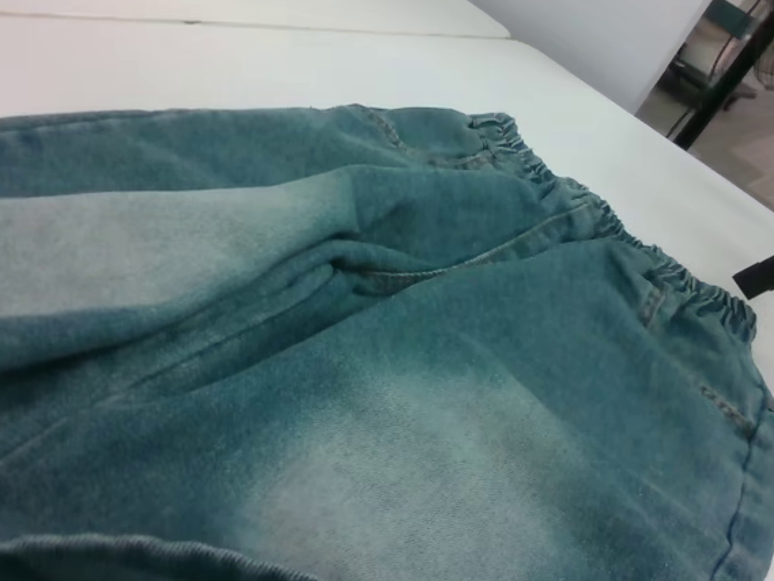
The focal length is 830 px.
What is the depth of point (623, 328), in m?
0.448
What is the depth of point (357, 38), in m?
0.668
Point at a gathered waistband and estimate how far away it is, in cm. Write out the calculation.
Location: (580, 200)
Endpoints: (473, 116), (753, 338)
Size in the image = √((753 − 473)² + (338 − 116)²) = 357 px
Actual size ≈ 22.3 cm
Distance from the camera = focal length × actual size / size in the image = 830 × 22.3 / 357 = 51.8 cm
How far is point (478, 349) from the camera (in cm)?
37.0
